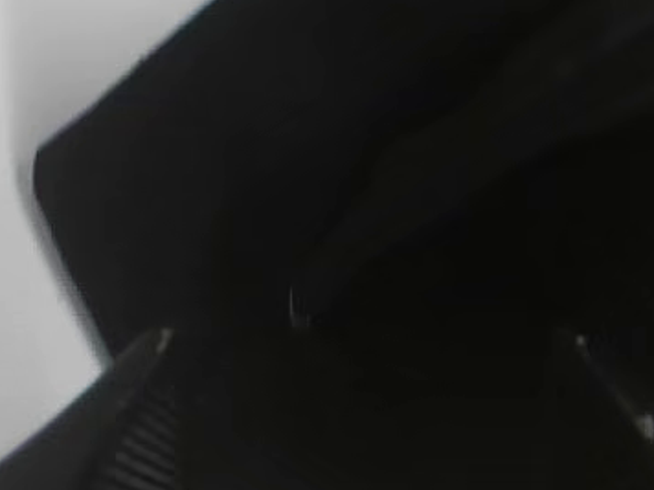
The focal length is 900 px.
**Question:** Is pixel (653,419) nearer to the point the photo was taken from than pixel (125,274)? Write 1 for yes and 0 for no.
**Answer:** 1

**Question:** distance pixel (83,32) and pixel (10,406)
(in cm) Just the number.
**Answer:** 12

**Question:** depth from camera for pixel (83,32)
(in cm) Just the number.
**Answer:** 28

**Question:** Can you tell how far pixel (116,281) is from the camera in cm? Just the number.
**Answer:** 23

